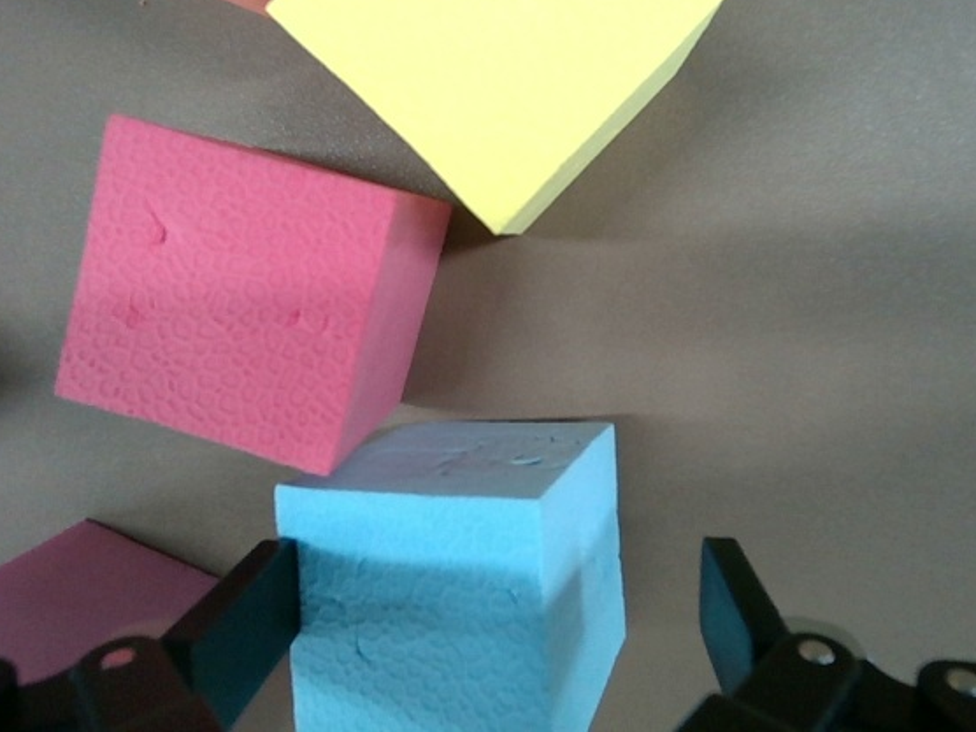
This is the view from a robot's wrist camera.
The deep pink block at pixel x=253, y=285, relative to the gripper: left side or right side?
Left for the deep pink block at pixel x=253, y=285.
How should the jaws travel relative to themselves to get to the yellow block at pixel x=508, y=21, in cm?
Roughly 0.4 cm to the right, 11.9 cm up and 3.2 cm back.
Measure how far the deep pink block at pixel x=253, y=285 sits above or below the gripper's centerline in the wrist view. [cm]
About 7.1 cm up.
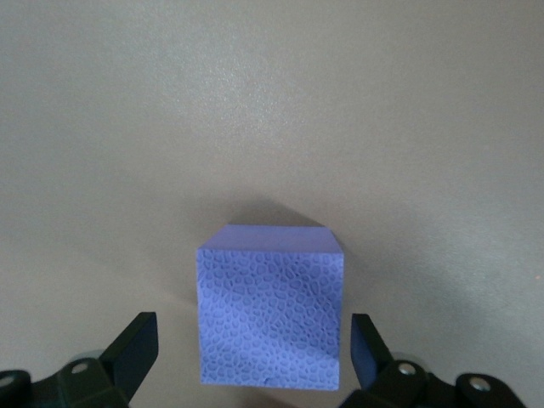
How should the jaws travel relative to themselves to get to the purple block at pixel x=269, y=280, in cm?
Roughly 0.8 cm to the right, 3.5 cm up and 2.6 cm back.
